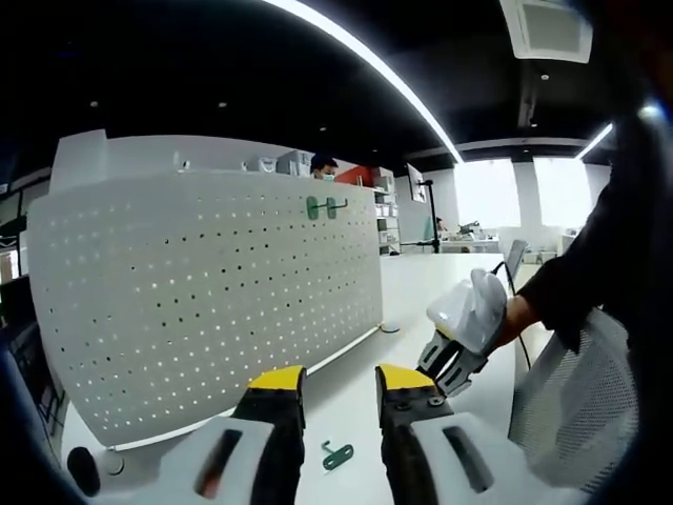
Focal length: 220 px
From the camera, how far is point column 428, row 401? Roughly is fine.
7 cm.
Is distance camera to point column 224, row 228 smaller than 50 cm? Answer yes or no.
Yes.
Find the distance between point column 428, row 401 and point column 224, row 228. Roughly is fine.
30 cm.
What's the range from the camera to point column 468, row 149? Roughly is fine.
427 cm.
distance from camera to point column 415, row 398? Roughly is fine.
8 cm.
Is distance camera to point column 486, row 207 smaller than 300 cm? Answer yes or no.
No.
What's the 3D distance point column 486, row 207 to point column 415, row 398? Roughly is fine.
586 cm.
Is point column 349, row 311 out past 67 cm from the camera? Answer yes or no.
No.
